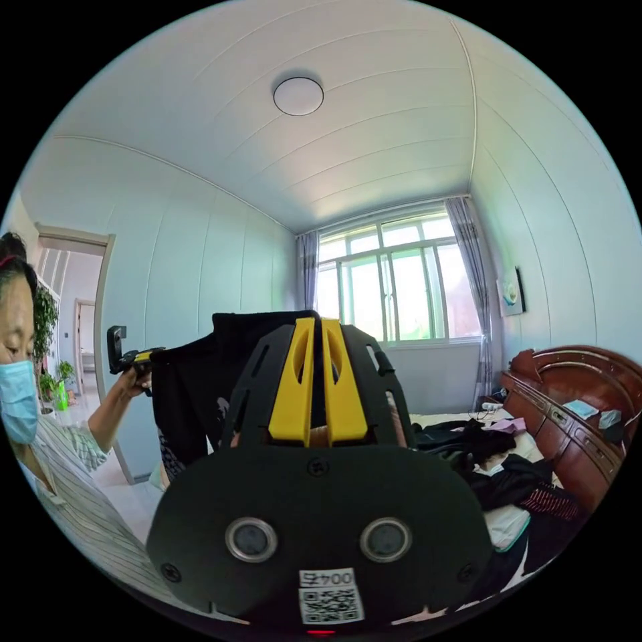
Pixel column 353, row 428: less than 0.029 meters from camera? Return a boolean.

false

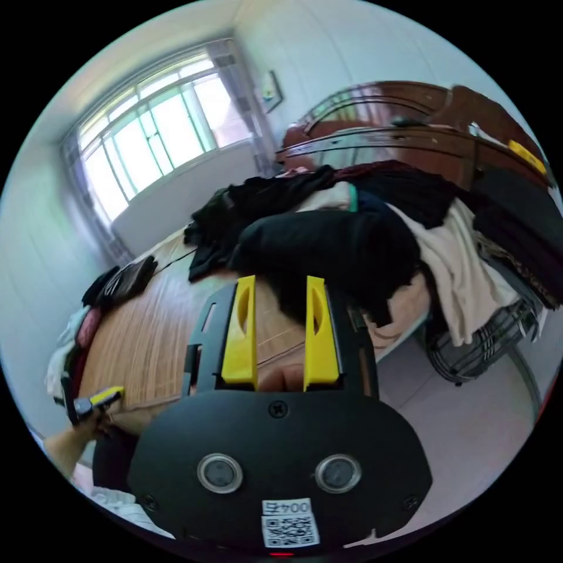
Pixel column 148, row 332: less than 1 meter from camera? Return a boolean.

true

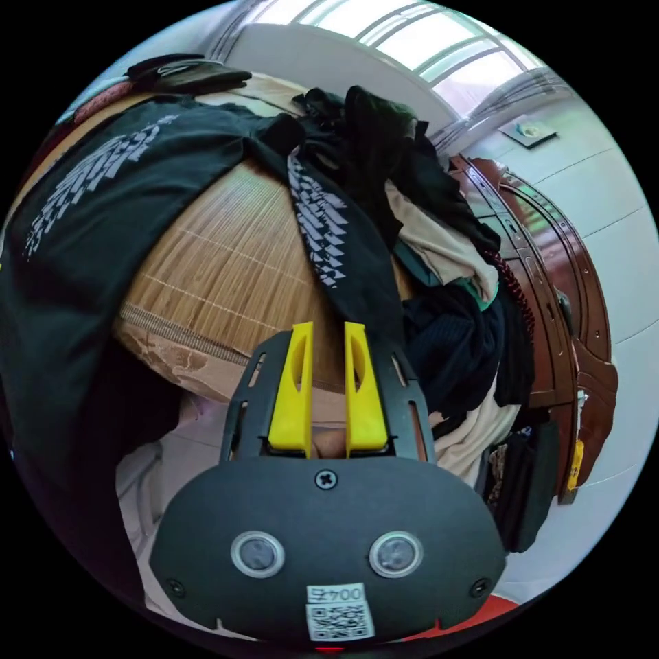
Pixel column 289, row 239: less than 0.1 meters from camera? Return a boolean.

false

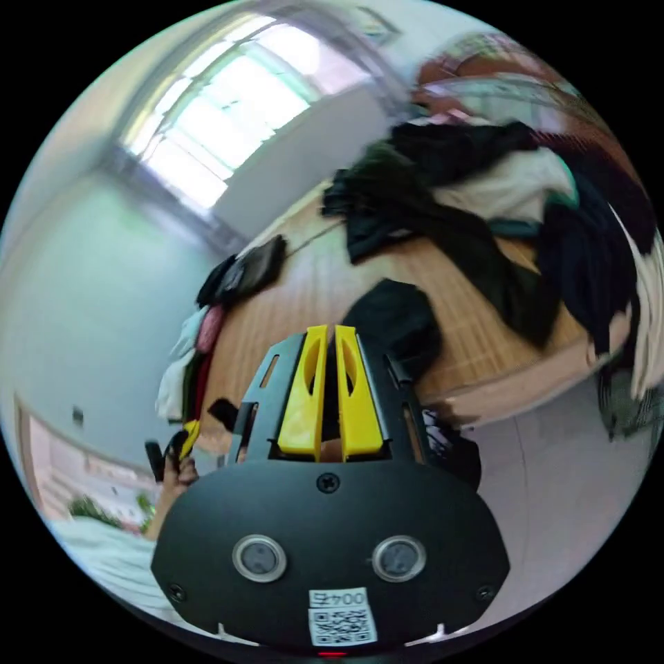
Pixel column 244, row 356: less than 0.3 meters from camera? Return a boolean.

false

